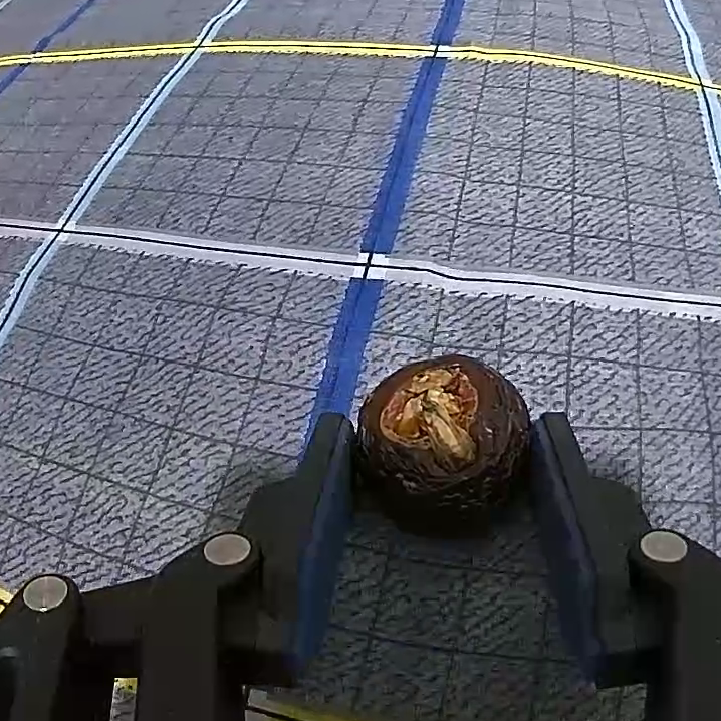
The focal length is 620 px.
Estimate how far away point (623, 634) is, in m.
0.064
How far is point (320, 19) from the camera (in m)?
0.249
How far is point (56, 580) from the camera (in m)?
0.064
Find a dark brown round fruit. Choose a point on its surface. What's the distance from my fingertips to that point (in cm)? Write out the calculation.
Where the fingertips would meet: at (442, 444), depth ≈ 12.9 cm
Dark brown round fruit: at (444, 429), depth ≈ 10.5 cm
Forward = object depth - fingertip depth = 10.5 - 12.9 = -2.4 cm
Right of the fingertips ≈ 0.0 cm
Down from the fingertips ≈ -1.0 cm
Straight-line distance = √(forward² + right² + down²) = √((-2.4)² + 0.0² + (-1.0)²) = 2.6 cm
